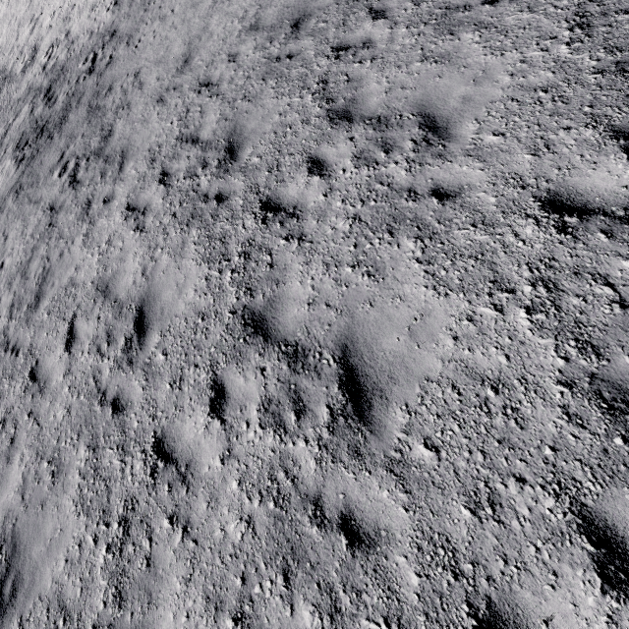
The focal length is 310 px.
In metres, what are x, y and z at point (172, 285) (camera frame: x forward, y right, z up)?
(5.68, -2.56, 0.52)

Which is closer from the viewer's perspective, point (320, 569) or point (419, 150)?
point (320, 569)

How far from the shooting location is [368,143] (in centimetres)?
514

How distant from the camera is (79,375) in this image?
225 inches

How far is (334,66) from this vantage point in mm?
6441

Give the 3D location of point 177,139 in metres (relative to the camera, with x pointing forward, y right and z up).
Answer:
(7.92, -3.45, 4.42)

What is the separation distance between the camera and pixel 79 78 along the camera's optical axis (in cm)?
1408

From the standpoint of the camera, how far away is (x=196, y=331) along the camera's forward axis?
4988 millimetres

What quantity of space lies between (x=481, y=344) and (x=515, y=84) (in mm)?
3935

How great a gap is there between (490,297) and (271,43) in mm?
8605

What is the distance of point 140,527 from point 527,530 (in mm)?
4324

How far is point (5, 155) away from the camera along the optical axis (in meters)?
14.2

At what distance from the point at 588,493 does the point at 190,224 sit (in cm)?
676

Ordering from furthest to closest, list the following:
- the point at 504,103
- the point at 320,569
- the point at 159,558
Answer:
the point at 504,103 → the point at 159,558 → the point at 320,569

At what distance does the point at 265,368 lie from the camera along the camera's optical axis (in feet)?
13.8

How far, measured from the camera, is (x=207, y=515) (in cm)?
371

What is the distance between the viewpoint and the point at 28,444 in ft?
18.2

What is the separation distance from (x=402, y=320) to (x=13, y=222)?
13.0 m

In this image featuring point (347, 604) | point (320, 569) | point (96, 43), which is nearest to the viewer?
point (347, 604)

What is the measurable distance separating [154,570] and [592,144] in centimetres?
716

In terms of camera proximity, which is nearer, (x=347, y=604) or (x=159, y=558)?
(x=347, y=604)

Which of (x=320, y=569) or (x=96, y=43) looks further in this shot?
(x=96, y=43)

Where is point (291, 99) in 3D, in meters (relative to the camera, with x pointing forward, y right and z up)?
(6.57, -0.48, 4.49)
